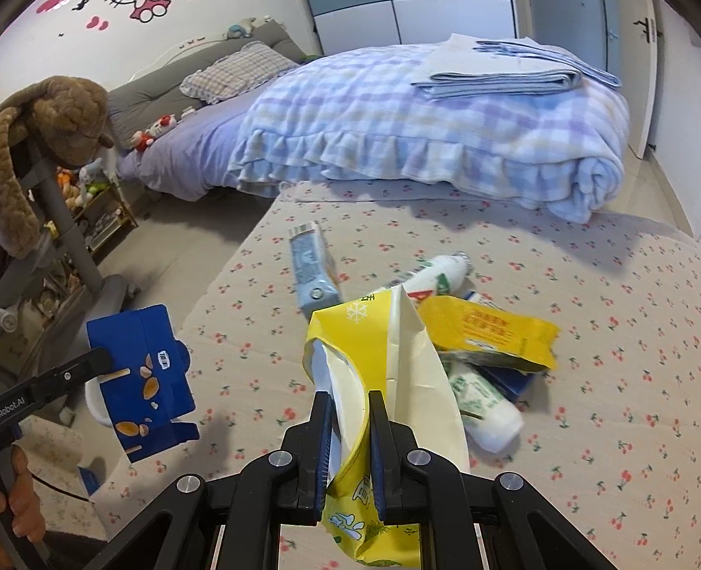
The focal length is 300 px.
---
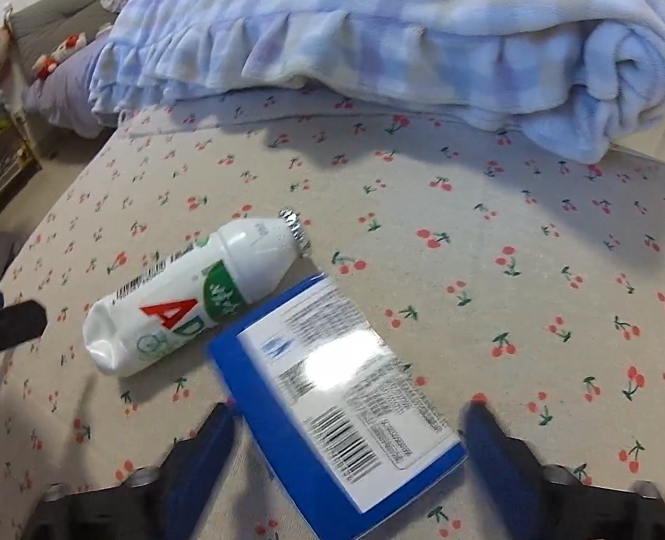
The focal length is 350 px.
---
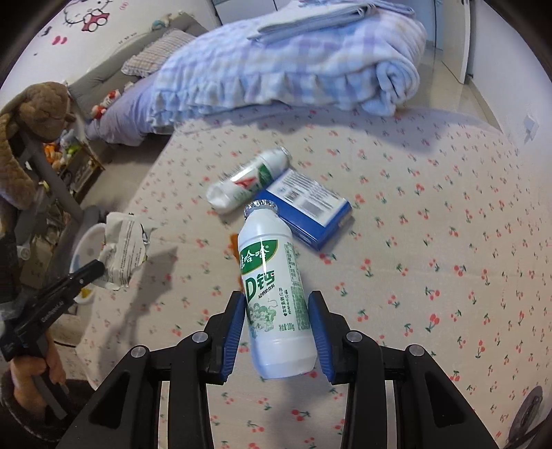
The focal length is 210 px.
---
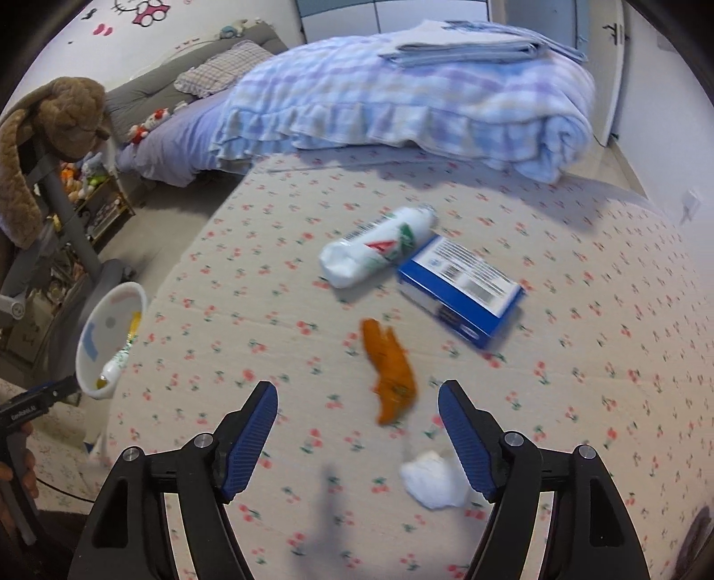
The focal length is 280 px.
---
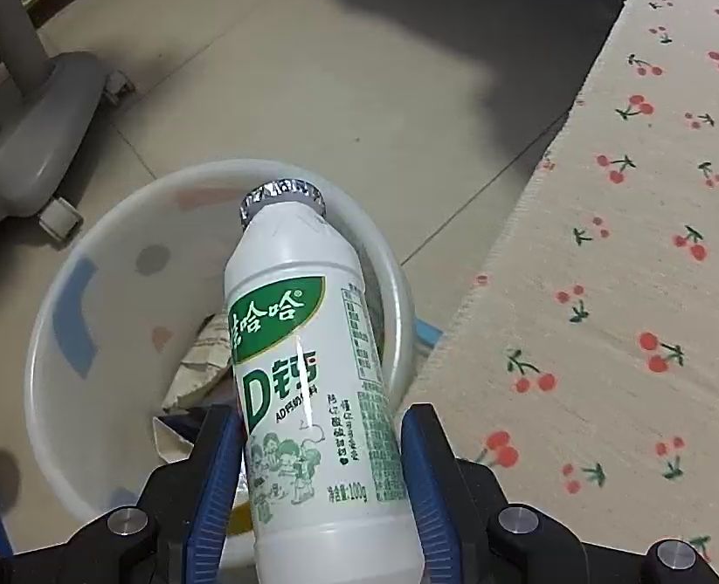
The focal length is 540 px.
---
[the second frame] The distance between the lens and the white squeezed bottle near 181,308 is 0.135 m.
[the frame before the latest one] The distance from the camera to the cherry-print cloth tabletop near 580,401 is 0.154 m.
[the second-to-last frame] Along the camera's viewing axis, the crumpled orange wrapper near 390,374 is 0.178 m out.
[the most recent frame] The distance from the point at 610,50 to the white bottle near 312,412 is 0.221 m.
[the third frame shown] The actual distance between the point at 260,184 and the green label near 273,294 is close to 0.171 m.
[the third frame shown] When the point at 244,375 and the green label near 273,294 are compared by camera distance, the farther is the point at 244,375.
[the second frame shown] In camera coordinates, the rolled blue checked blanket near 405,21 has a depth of 0.162 m.
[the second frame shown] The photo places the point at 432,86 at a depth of 0.184 m.
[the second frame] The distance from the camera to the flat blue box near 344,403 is 0.107 m.
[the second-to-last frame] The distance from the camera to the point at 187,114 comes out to 0.669 m.
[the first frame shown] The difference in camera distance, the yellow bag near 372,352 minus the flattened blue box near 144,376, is -0.058 m.
